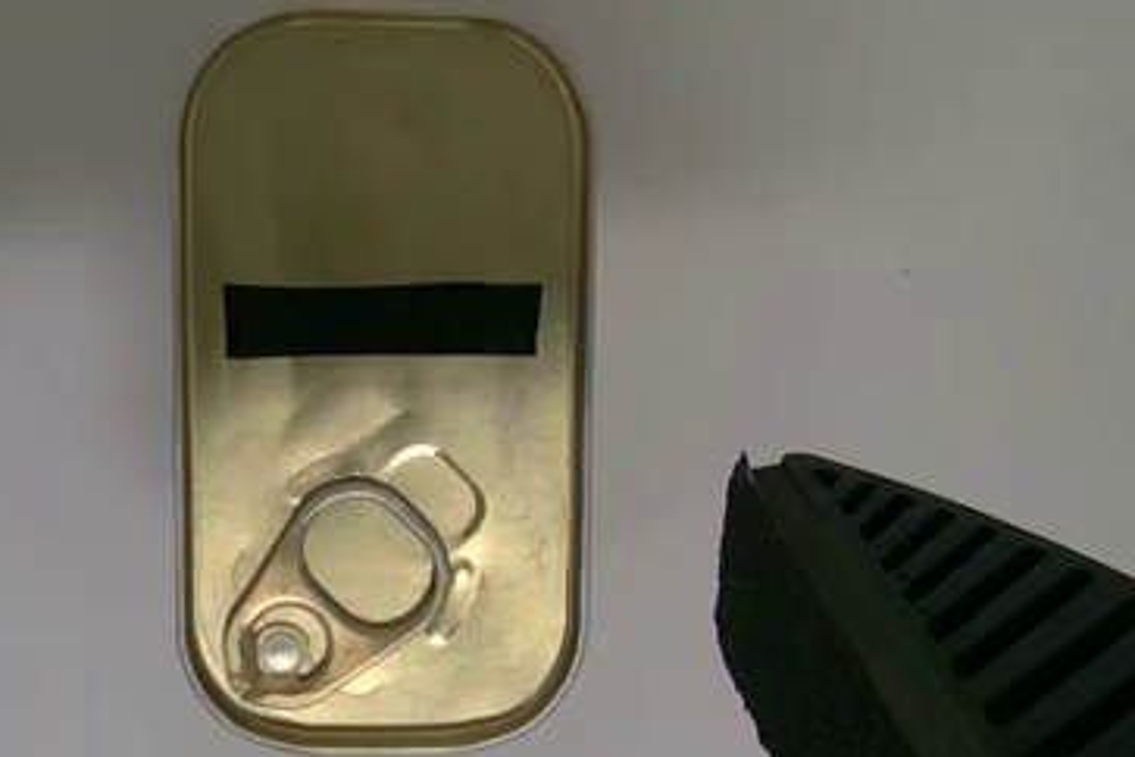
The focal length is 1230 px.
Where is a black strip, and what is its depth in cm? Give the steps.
Position in the image: (373, 317)
Edge pixels: (226, 322), (539, 318)
Apparent span = sqrt((539 - 226)^2 + (322 - 318)^2) = 313 px
True span: about 4.3 cm
Depth = focal length * true span / apparent span = 1230 * 4.3 / 313 = 16.9 cm
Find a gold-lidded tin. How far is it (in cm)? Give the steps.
Position in the image: (389, 208)
Edge pixels: (384, 14), (384, 749)
Apparent span = 749 - 14 = 735 px
True span: about 10.1 cm
Depth = focal length * true span / apparent span = 1230 * 10.1 / 735 = 16.9 cm
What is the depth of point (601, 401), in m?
0.218
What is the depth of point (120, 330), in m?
0.212
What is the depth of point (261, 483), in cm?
17.1
